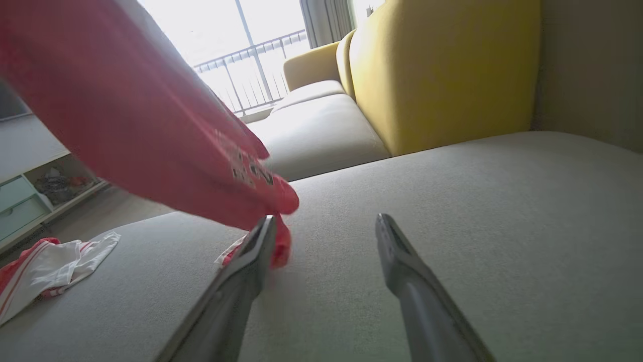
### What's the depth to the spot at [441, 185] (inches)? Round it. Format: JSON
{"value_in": 13}

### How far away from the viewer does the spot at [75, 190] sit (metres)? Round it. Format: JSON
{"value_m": 2.17}

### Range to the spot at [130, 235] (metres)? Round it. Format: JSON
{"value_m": 0.49}

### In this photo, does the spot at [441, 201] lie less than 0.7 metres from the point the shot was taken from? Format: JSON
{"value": true}

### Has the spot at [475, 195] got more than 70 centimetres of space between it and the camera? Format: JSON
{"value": false}

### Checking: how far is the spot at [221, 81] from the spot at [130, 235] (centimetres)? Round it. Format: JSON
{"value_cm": 401}

